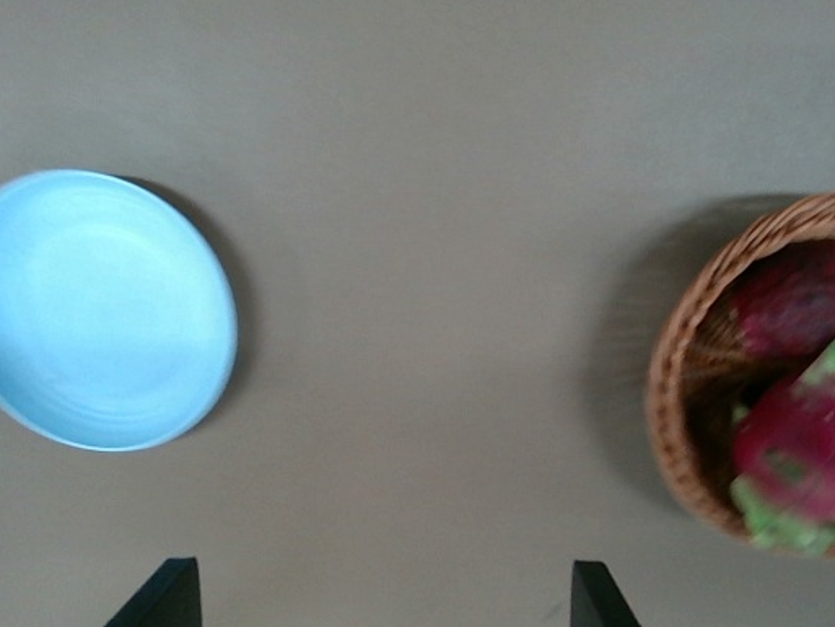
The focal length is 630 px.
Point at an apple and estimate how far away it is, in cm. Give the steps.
Pixel: (801, 295)
Endpoints: (793, 245), (821, 350)
Apparent span = sqrt((821 - 793)**2 + (350 - 245)**2) = 109 px
Actual span ~ 6.6 cm
Distance from the camera = focal length * actual span / apparent span = 630 * 6.6 / 109 = 38.1 cm
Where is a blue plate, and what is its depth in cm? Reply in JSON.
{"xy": [90, 308], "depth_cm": 45.1}
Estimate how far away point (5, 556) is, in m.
0.516
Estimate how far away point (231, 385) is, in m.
0.469
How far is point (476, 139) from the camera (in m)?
0.418
